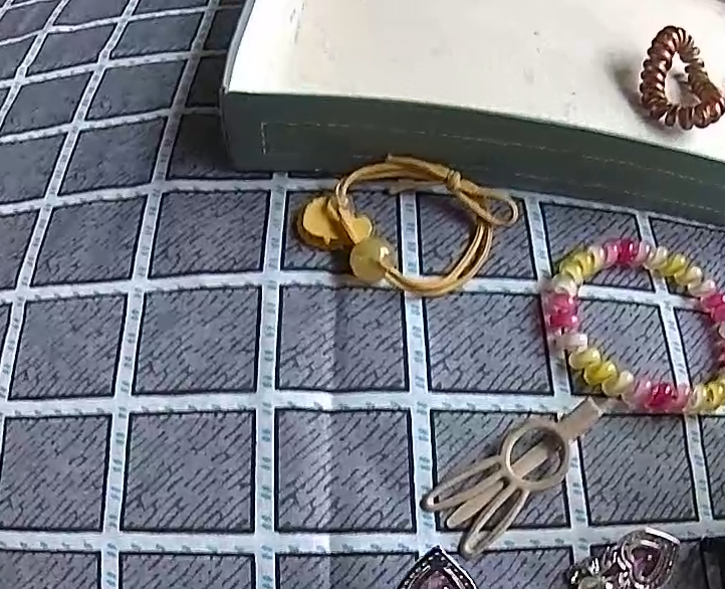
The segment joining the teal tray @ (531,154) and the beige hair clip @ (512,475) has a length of 11.3 cm.
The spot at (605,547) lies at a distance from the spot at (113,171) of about 22.0 cm.
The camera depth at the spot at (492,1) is 29.2 cm.
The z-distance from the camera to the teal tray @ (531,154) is 21.3 cm.
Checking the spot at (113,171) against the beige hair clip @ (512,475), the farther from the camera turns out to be the spot at (113,171).
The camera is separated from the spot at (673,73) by 27.4 cm.
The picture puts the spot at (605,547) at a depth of 16.3 cm.
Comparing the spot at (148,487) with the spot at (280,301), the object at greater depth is the spot at (280,301).
